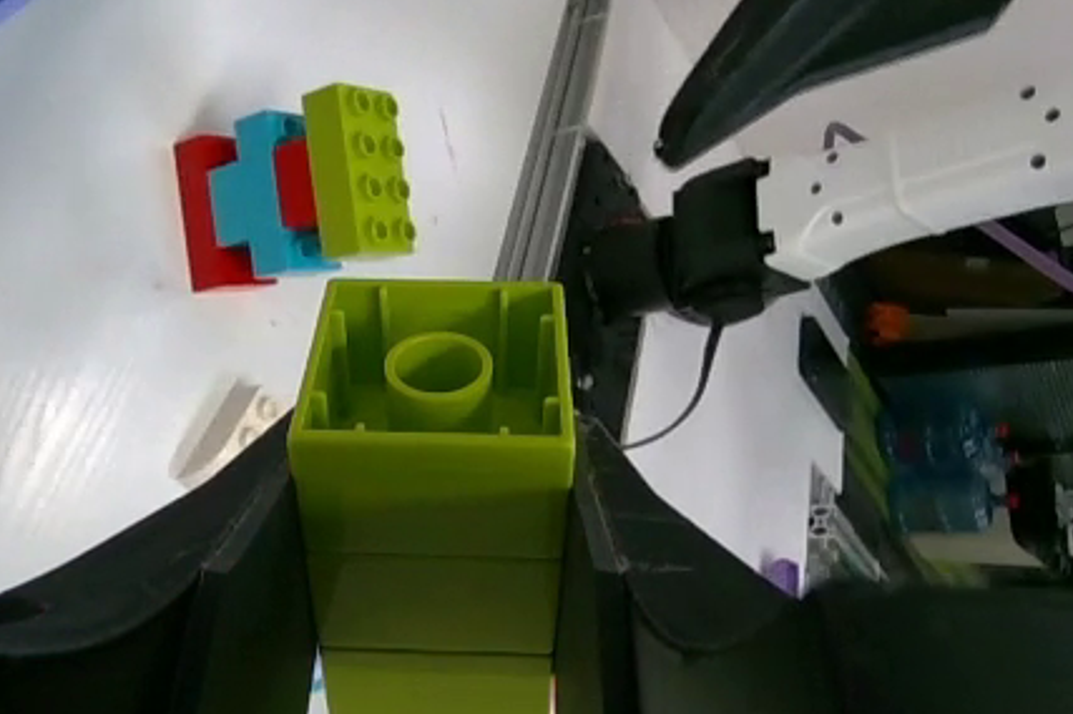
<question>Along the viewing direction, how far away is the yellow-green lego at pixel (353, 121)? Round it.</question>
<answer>I'd say 36 centimeters.</answer>
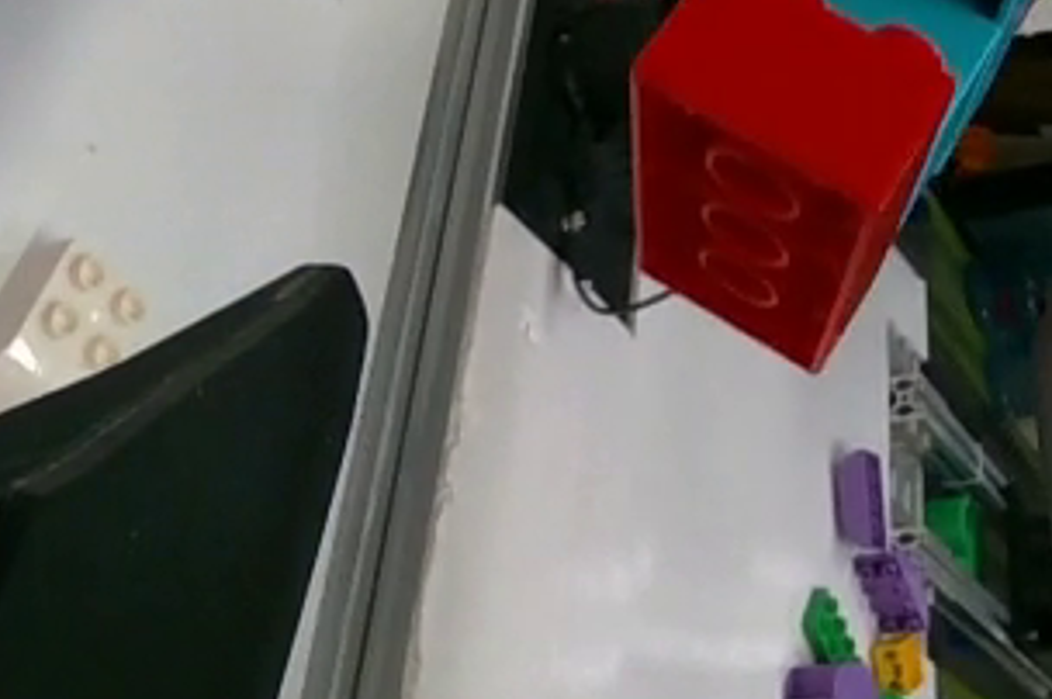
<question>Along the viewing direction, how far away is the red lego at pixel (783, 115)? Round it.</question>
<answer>I'd say 15 centimeters.</answer>
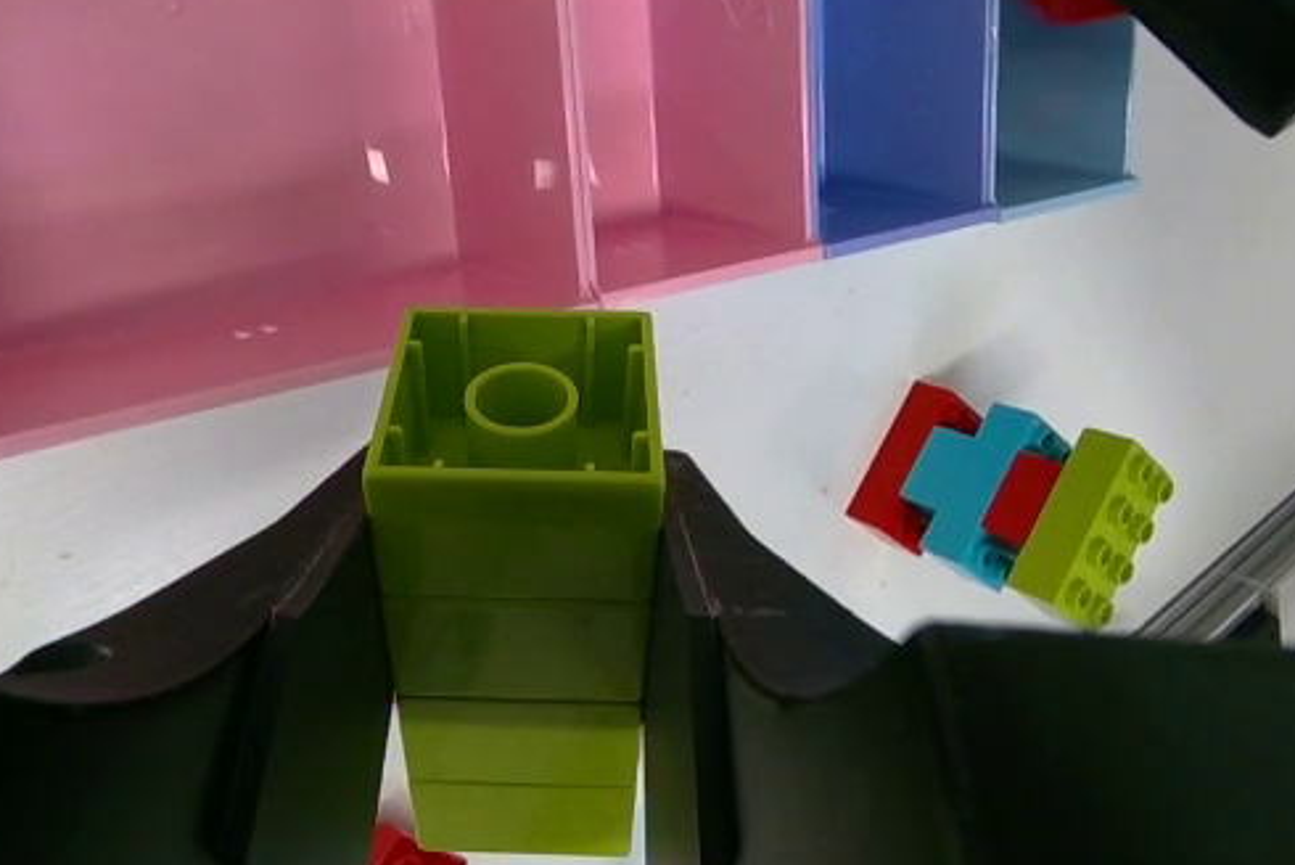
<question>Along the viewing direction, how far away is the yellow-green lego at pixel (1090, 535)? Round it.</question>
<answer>I'd say 35 centimeters.</answer>
